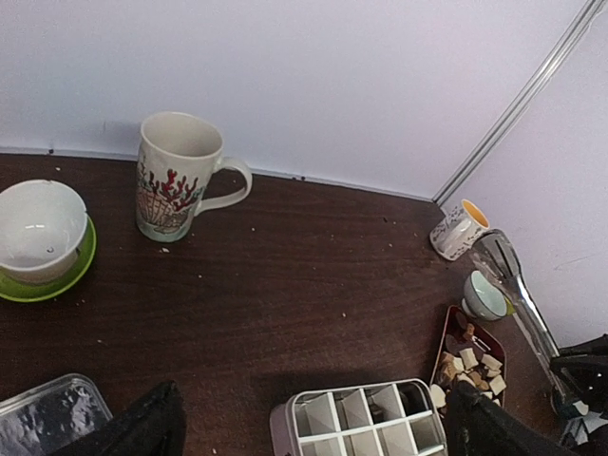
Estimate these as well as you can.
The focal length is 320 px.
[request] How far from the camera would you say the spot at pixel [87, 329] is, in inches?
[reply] ~10.1 inches
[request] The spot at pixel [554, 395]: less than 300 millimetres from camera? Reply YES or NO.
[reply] NO
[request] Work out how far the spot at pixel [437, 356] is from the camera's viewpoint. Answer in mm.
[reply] ~460 millimetres
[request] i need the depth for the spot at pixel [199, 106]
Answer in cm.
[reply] ~45.0 centimetres
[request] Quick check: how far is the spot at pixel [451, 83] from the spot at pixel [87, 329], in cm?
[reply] ~75.6 centimetres
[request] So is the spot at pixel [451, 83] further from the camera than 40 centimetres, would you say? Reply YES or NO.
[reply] YES
